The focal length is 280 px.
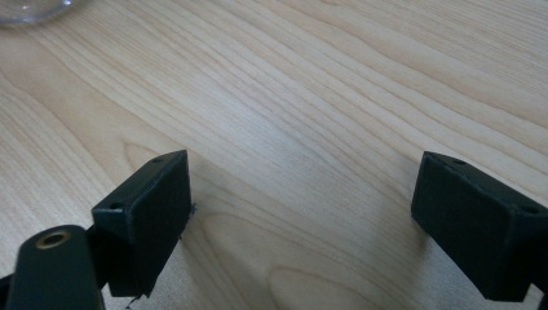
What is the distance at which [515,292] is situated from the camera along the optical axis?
62 mm

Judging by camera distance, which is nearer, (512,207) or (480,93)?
(512,207)

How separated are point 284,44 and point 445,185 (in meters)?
0.10

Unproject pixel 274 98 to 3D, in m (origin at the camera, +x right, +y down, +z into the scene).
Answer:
(0.000, -0.025, 0.126)

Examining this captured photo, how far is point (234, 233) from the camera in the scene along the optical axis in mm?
99

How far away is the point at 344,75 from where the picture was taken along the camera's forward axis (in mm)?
132

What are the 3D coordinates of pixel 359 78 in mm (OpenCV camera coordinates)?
(40, -36, 131)

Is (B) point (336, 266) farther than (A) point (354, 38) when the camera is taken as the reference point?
No

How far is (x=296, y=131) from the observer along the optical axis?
0.12m

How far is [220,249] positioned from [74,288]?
0.175 ft

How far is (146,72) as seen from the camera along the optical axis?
0.437 ft

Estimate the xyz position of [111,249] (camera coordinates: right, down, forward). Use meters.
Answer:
(-0.036, 0.021, 0.061)

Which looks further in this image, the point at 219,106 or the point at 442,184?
the point at 219,106

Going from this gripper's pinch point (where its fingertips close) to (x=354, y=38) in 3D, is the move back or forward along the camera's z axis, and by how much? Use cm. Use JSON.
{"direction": "forward", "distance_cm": 3.1}

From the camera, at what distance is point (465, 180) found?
7.0 cm

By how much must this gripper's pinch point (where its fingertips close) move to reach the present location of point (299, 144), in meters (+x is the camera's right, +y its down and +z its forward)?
(0.002, -0.011, 0.003)

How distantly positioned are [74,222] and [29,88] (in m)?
0.07

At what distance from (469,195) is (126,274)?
83 mm

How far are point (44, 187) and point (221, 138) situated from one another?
2.75 inches

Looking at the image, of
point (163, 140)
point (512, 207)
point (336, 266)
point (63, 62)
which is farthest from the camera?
point (63, 62)

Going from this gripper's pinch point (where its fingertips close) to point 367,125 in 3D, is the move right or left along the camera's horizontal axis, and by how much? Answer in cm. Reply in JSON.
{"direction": "right", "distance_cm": 3.1}

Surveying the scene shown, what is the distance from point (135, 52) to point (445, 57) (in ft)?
0.50

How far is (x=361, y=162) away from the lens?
0.366 feet

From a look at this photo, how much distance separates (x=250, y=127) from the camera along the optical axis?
119mm

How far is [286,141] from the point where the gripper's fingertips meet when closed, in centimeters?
1.3

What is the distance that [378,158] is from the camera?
0.11 m

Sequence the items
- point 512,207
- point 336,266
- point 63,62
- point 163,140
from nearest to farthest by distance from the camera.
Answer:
point 512,207, point 336,266, point 163,140, point 63,62
